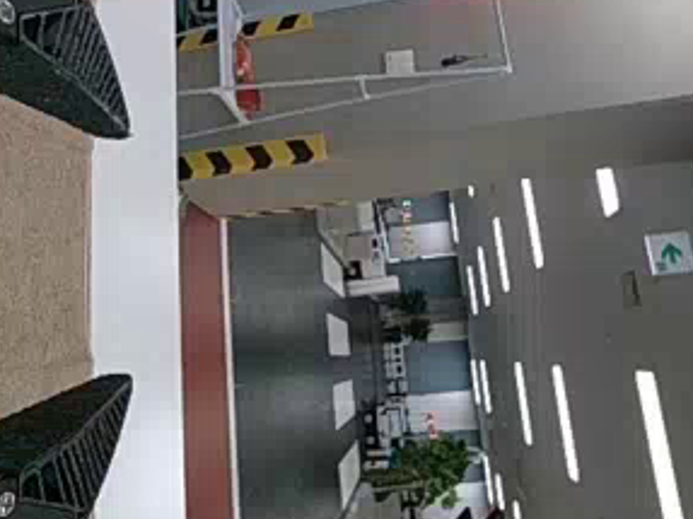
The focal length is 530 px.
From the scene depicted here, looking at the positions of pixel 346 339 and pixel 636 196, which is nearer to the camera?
pixel 636 196

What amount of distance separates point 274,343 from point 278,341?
0.119 meters

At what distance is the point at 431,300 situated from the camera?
10.621m

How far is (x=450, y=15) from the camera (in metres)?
2.319

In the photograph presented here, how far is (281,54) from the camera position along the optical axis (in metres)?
2.399

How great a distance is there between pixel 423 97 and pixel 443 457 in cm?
793.3

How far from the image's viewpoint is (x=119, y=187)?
1.804 feet

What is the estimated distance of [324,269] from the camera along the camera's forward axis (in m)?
7.094

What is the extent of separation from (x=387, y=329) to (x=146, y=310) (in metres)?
10.042

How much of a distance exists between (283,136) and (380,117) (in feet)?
1.419

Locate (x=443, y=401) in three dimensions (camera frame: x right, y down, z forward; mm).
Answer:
(1839, 2728, 10123)

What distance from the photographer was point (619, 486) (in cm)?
462.6

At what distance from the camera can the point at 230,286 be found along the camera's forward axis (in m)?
3.365

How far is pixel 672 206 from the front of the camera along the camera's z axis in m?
3.159

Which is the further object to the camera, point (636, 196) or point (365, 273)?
point (365, 273)

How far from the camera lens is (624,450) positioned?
14.431ft

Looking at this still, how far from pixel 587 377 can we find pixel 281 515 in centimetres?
317.7

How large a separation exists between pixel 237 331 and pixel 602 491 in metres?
3.983

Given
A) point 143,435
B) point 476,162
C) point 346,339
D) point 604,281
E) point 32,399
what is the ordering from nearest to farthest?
point 32,399 < point 143,435 < point 476,162 < point 604,281 < point 346,339

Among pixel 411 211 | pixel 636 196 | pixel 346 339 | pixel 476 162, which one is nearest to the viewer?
pixel 476 162

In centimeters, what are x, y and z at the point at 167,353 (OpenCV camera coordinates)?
(-21.1, 11.1, 61.2)

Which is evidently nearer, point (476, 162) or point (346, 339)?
point (476, 162)

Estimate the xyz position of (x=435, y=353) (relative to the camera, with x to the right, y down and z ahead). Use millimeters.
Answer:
(1734, 1838, 10324)
